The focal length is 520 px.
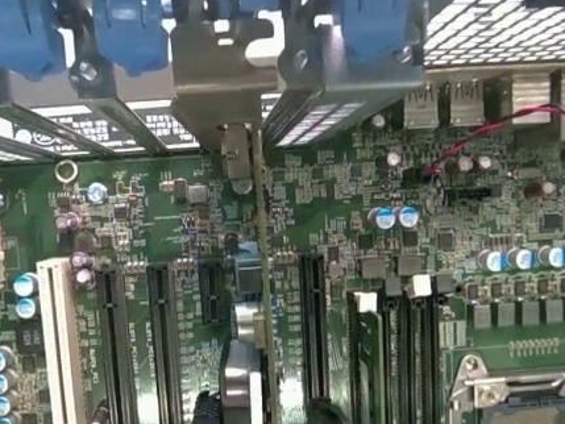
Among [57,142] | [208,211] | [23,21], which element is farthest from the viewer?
[208,211]

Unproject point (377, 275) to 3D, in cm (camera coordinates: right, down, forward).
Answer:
(3.9, 2.6, 21.5)

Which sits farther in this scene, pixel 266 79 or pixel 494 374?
pixel 494 374

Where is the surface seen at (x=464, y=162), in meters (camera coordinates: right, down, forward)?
(0.071, -0.019, 0.213)

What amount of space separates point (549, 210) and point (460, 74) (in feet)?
0.254

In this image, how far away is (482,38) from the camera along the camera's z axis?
154mm

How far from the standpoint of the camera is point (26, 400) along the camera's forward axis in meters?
0.200

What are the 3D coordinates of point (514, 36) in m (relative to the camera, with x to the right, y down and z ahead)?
(0.065, -0.049, 0.155)

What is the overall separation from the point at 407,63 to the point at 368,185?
4.44 inches

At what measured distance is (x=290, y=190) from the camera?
21.4cm

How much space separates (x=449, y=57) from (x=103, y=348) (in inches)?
6.58

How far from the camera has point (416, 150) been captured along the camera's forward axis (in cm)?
21.7

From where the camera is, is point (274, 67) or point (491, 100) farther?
point (491, 100)

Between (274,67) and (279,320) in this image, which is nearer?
(274,67)

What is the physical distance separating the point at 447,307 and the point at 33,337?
172 mm

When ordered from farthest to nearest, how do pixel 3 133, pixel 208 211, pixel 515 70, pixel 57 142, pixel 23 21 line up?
1. pixel 208 211
2. pixel 515 70
3. pixel 57 142
4. pixel 3 133
5. pixel 23 21

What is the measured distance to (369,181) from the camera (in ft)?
0.714

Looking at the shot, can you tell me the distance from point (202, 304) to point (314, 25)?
0.134 meters

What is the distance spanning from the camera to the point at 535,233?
0.227m

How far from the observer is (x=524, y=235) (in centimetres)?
22.6

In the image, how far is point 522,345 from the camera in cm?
22.6

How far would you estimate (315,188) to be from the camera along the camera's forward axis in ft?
0.706

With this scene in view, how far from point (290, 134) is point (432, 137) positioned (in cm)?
7.4
